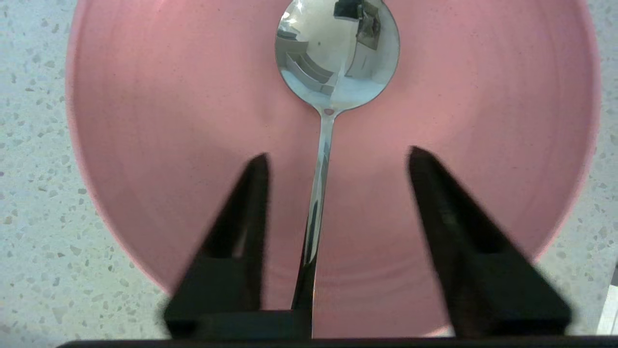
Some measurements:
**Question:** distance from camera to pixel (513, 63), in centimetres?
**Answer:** From where the picture was taken, pixel (513, 63) is about 13.5 cm away.

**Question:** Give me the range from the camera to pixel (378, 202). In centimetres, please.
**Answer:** Looking through the camera, pixel (378, 202) is about 13.8 cm away.

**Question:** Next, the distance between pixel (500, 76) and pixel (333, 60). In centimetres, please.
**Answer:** Measured point to point, pixel (500, 76) and pixel (333, 60) are 7.5 cm apart.

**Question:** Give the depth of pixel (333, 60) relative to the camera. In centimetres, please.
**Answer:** From where the picture was taken, pixel (333, 60) is about 12.6 cm away.

